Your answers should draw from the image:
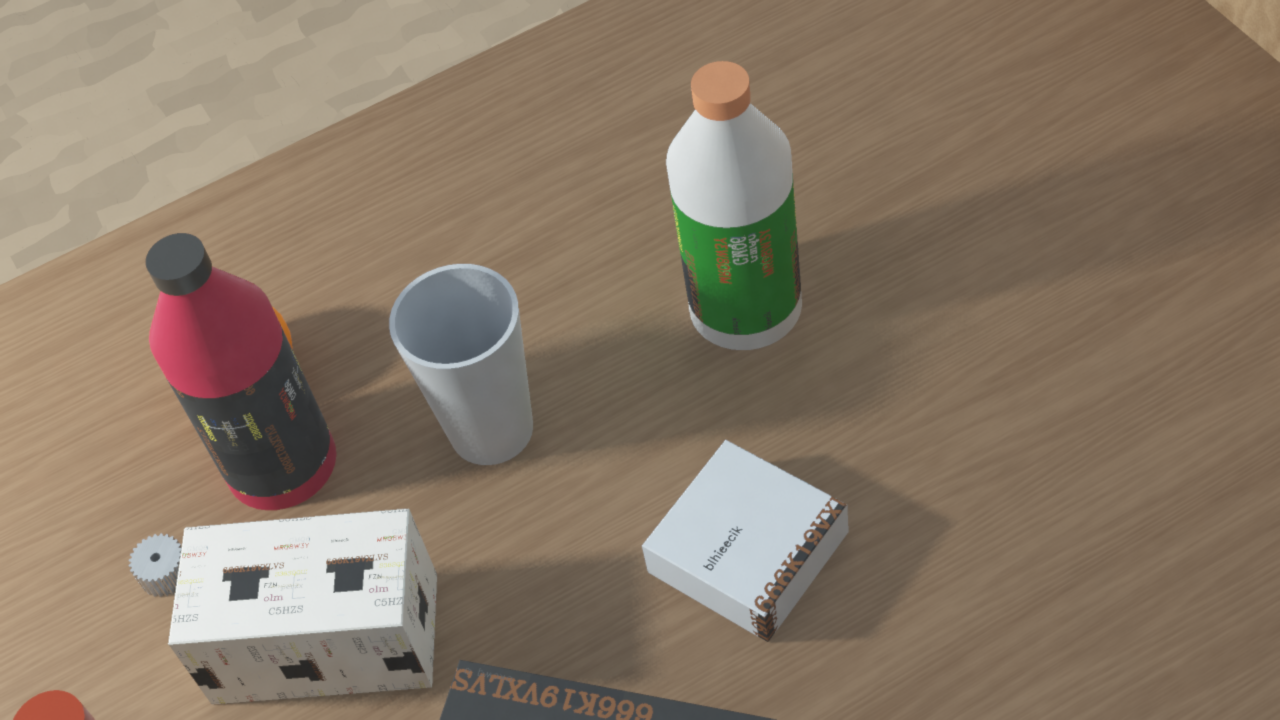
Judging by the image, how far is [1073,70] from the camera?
45.67 inches

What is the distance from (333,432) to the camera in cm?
106.1

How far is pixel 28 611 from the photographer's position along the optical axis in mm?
1014

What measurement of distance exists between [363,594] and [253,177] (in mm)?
385

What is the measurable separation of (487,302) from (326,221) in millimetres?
210

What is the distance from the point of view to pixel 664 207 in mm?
1133

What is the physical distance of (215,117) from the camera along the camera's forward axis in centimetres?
210.6

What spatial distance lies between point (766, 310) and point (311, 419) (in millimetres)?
264

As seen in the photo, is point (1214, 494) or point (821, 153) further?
point (821, 153)

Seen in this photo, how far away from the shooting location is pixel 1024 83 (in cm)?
115.9

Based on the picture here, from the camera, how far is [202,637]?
0.91 meters

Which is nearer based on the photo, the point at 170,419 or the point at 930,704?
the point at 930,704

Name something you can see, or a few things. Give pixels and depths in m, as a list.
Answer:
- cup (461, 331): 1.016 m

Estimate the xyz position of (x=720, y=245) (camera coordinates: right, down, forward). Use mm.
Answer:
(44, -62, 984)

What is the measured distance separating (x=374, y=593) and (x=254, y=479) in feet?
0.45

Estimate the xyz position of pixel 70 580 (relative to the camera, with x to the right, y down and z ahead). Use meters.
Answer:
(-0.323, 0.125, 1.022)

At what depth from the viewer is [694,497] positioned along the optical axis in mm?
971
